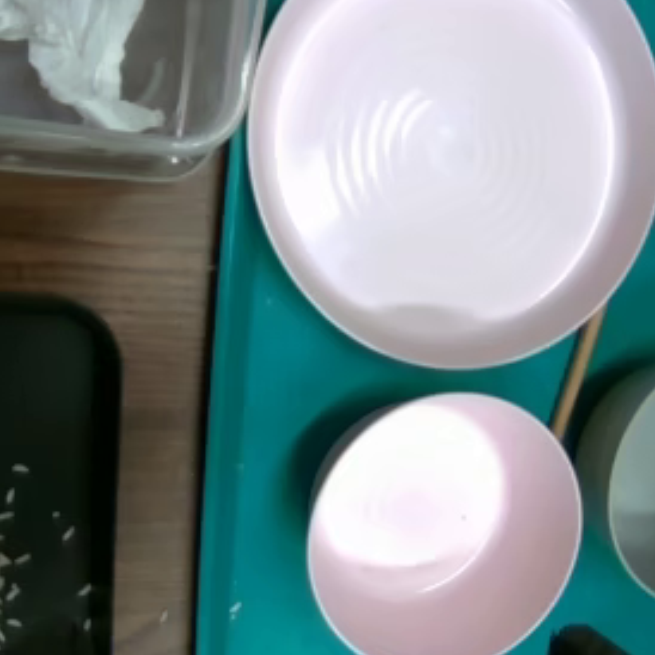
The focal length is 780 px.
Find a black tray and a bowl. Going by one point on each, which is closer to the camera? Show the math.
Black tray: at (3, 362), depth ≈ 30.7 cm
Bowl: at (445, 510), depth ≈ 36.0 cm
Comparison: 30.7 < 36.0
Answer: black tray
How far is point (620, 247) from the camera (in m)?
0.350
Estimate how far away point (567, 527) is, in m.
0.336
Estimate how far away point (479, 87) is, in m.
0.335
